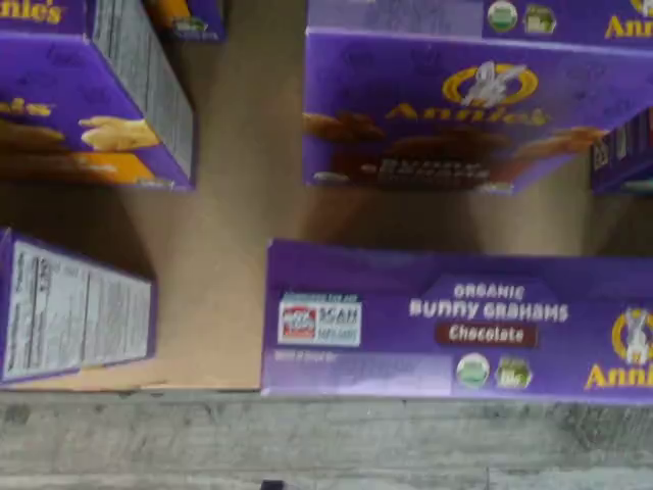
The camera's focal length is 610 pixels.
(1) Quick one: depth of the surface at (11, 365) (millimeters)? Roughly is fine. Spell it out.
Solution: One hundred eighty-nine millimetres.
(2) Say how far the surface at (289, 51) is from the surface at (414, 89). Answer in millimeters. Roughly is fine. Spell it out.
Solution: One hundred eighty-six millimetres.
(3) How far away from the viewer does the surface at (308, 133) sit (millimeters)? Roughly is fine. Spell it out.
Solution: Two hundred ninety-three millimetres.
(4) In the actual world, the surface at (189, 237) is how far from the surface at (317, 91) (millimeters)? Roughly is fine. Spell it out.
Solution: One hundred seventy-two millimetres.
